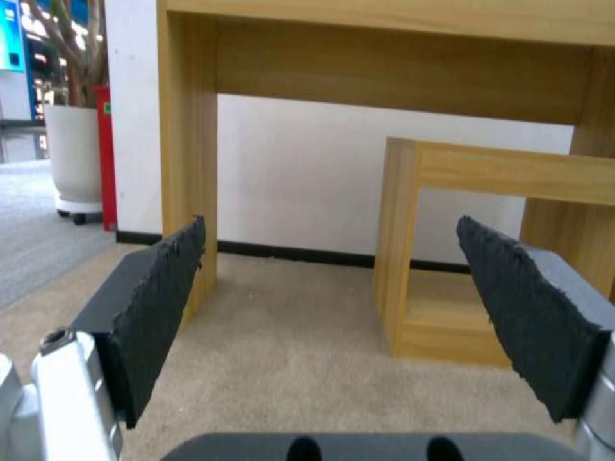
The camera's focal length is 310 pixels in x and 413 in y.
Of point 296,152 and point 225,27, the one in front from the camera's view is point 225,27.
Relative to the camera, point 266,280 sits at a depth of 4.1 feet.
Comparing how far point 270,269 and point 529,296 are from the camera, the nearer is point 529,296.
